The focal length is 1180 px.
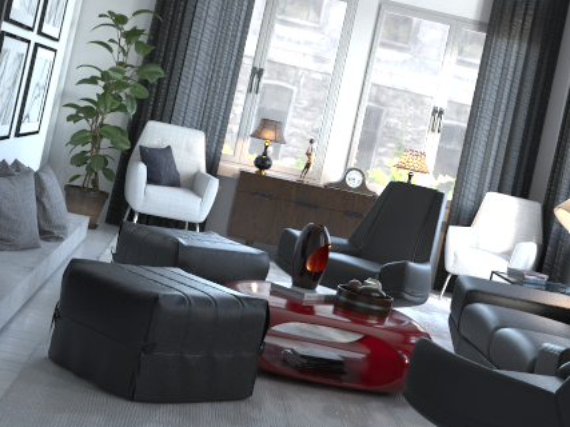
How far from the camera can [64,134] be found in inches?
349

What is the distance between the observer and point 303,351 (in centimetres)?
518

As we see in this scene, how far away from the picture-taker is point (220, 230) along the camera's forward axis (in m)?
8.99

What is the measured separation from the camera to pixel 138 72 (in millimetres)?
8023

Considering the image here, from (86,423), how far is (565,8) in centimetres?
630

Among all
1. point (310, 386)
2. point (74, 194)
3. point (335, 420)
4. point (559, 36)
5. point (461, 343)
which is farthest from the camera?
point (559, 36)

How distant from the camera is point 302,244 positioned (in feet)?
16.8

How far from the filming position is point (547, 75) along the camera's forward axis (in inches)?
352

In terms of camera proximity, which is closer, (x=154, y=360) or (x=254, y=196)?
(x=154, y=360)

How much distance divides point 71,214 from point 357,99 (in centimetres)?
247

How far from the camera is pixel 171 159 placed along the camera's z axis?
8.41 metres

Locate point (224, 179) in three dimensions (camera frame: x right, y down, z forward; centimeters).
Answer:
(-45, -26, 896)

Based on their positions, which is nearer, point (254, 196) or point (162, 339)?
point (162, 339)

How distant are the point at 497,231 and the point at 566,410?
18.1 feet

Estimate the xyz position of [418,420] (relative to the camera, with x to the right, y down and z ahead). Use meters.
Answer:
(0.51, 0.78, 4.57)

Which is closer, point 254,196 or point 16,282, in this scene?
point 16,282

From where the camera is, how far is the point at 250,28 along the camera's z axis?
8.89 m

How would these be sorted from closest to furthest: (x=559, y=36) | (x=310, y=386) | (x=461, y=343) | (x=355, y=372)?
(x=310, y=386) → (x=355, y=372) → (x=461, y=343) → (x=559, y=36)

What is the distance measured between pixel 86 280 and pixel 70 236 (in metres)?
2.46

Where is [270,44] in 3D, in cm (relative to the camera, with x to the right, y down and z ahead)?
(-11, -128, 889)

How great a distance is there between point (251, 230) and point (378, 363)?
3166mm

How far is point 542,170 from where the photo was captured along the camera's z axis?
911 cm

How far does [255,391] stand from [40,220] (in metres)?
2.16
